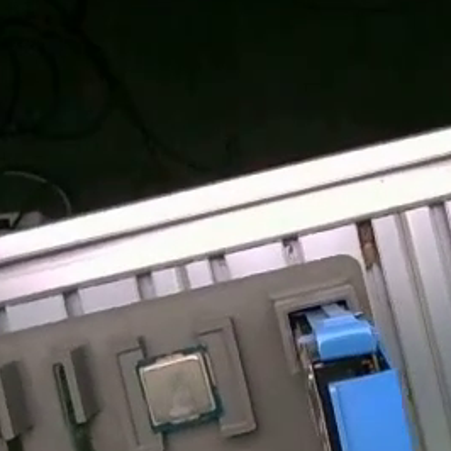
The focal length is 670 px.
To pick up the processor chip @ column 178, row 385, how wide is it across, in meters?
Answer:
Width-wise, the processor chip @ column 178, row 385 comes in at 0.034 meters.
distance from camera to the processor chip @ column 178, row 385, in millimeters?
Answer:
From the lens, the processor chip @ column 178, row 385 is about 333 millimeters away.
